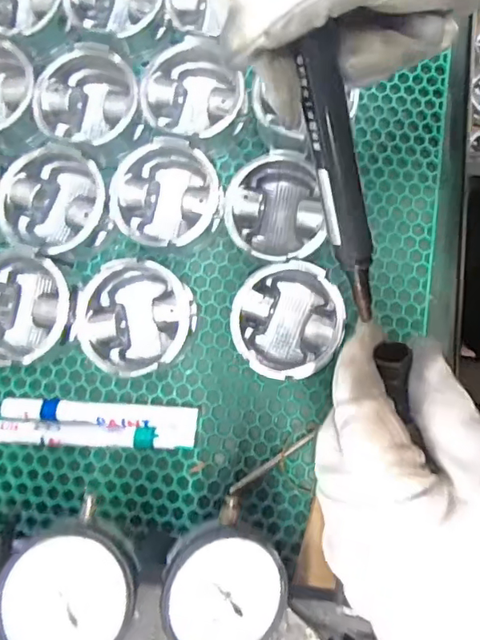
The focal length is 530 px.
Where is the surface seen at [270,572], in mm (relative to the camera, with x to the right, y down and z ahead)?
(15, 113, 259)

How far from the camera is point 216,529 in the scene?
262 mm

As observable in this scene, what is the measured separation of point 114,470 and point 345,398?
10.90 inches

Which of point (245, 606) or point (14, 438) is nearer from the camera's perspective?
point (245, 606)

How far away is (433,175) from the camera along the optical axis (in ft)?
1.320

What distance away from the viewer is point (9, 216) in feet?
1.349

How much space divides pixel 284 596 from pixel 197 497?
0.161m

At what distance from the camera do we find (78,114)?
16.55 inches

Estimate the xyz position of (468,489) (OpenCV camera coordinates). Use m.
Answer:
(0.077, 0.056, 0.179)

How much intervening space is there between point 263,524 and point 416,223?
25.4 centimetres

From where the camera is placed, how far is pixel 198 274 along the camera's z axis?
0.426 m

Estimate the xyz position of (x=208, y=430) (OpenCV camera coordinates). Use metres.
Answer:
(-0.021, 0.081, 0.418)

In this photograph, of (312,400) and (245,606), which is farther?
(312,400)

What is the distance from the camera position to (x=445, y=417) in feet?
0.629

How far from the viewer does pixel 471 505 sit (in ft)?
0.573

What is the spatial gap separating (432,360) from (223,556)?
133 millimetres

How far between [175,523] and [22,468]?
0.123m

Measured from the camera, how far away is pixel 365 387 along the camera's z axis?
19.6cm

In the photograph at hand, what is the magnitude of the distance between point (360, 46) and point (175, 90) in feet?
0.878

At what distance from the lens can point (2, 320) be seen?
0.419m
